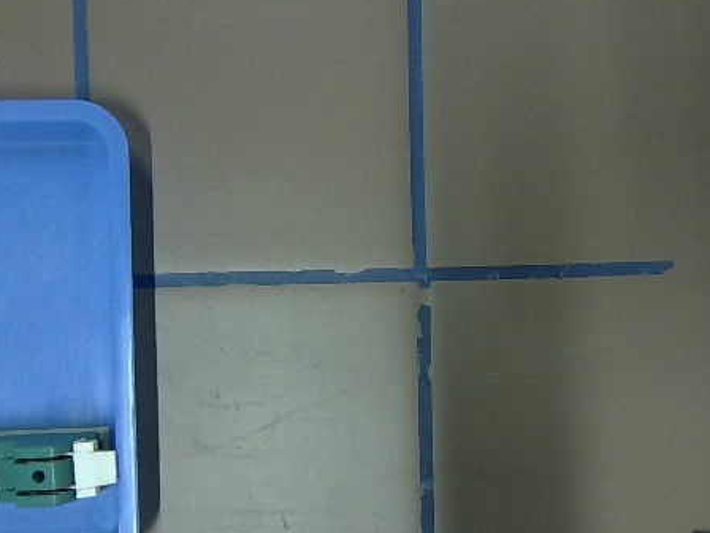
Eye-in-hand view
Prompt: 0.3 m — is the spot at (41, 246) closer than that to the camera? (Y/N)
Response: N

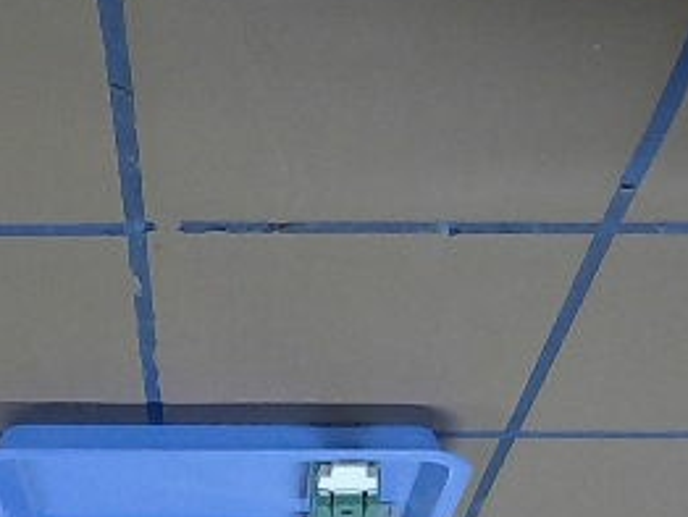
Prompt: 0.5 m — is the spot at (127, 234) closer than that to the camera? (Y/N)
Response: N

